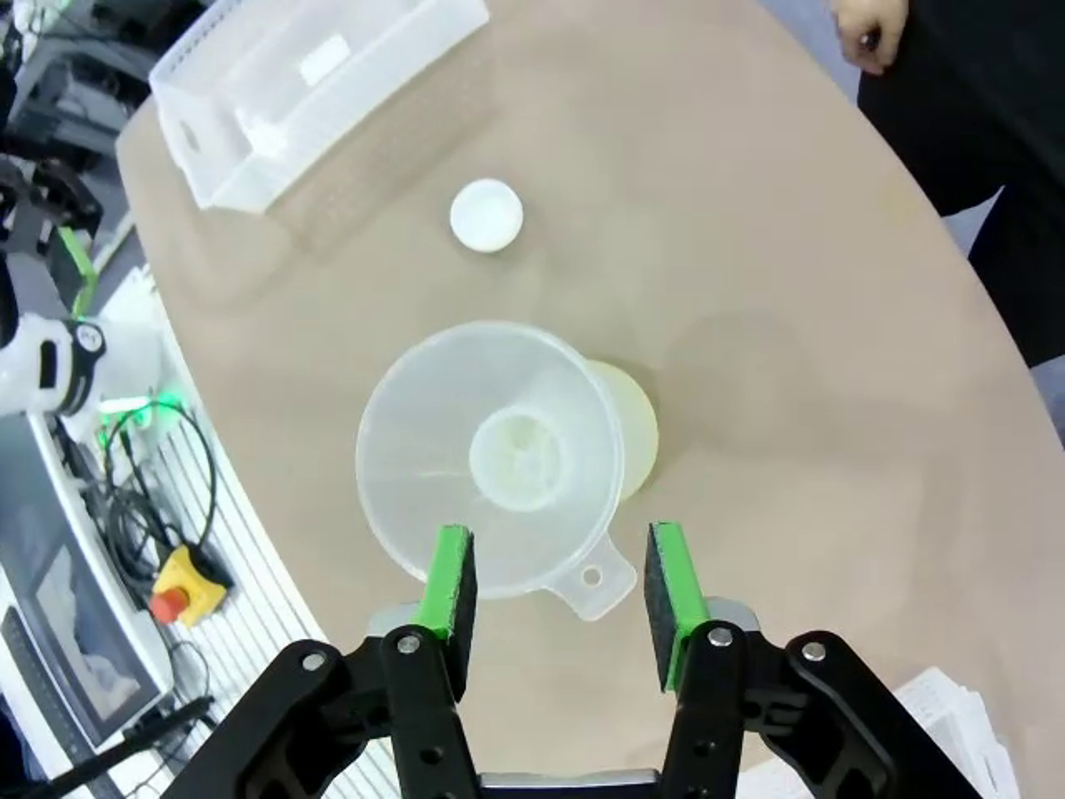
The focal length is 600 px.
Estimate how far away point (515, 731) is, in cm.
43.9
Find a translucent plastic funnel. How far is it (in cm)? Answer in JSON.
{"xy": [490, 431], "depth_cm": 26.4}
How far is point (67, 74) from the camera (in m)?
1.26
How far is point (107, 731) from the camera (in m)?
0.70
